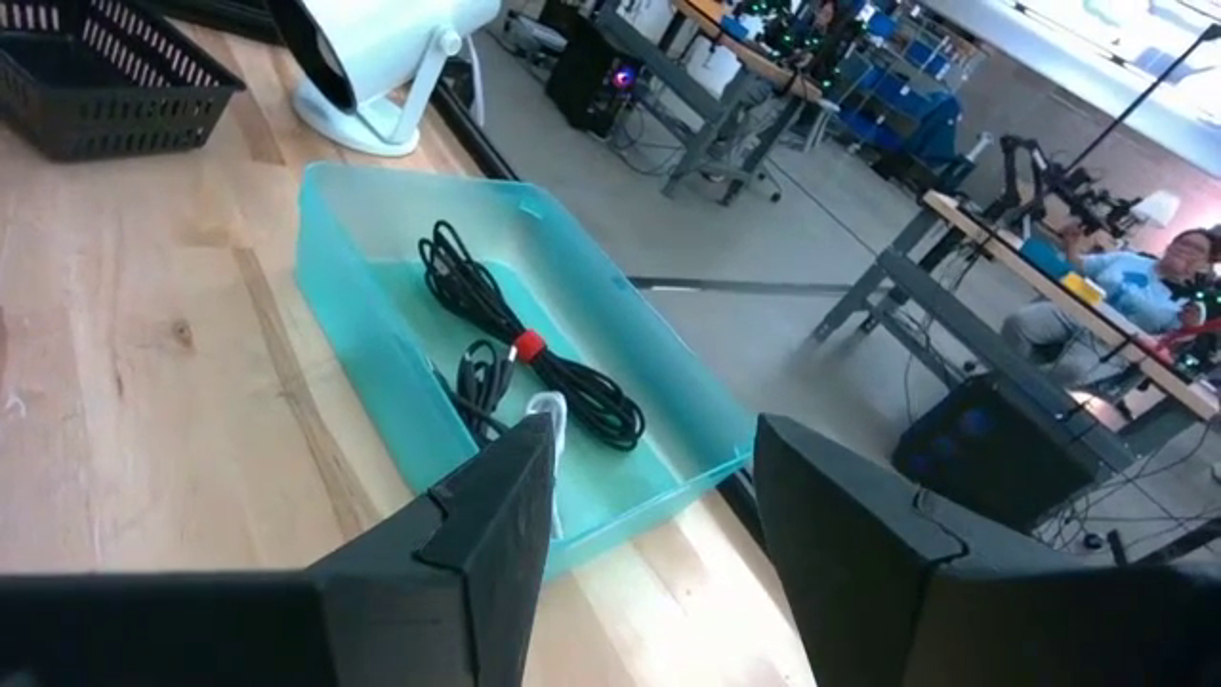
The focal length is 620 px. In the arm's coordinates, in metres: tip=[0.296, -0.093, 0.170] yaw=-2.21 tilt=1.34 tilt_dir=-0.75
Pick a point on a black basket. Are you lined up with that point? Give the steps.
Black basket: at (117, 92)
Where the gripper would land if it went straight down: below the picture
Gap right in the picture ≈ -0.241 m
Gap up in the picture ≈ 0.261 m
Picture right, in the arm's axes = (cos(yaw), sin(yaw)) = (cos(-2.21), sin(-2.21)) = (-0.597, -0.803)
Picture up, in the arm's axes = (-sin(yaw), cos(yaw)) = (0.803, -0.597)
Move = gap right * picture right + gap up * picture up = -0.241 * (-0.597, -0.803) + 0.261 * (0.803, -0.597) = (0.353, 0.038) m
Target = tip + move = (0.296, -0.093) + (0.353, 0.038) = (0.649, -0.055) m
Length of the move = sqrt(0.353^2 + 0.038^2) = 0.355 m
Lined up (within 0.02 m)? 0.355 >= 0.02, so no
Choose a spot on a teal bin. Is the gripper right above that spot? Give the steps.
Teal bin: at (374, 208)
Where the gripper would land if it went straight down: below the picture
Gap right in the picture ≈ -0.104 m
Gap up in the picture ≈ 0.276 m
Picture right, in the arm's axes = (cos(yaw), sin(yaw)) = (cos(-2.21), sin(-2.21)) = (-0.597, -0.803)
Picture up, in the arm's axes = (-sin(yaw), cos(yaw)) = (0.803, -0.597)
Move = gap right * picture right + gap up * picture up = -0.104 * (-0.597, -0.803) + 0.276 * (0.803, -0.597) = (0.284, -0.081) m
Target = tip + move = (0.296, -0.093) + (0.284, -0.081) = (0.580, -0.174) m
Length of the move = sqrt(0.284^2 + (-0.081)^2) = 0.295 m
Lined up (within 0.02 m)? 0.295 >= 0.02, so no
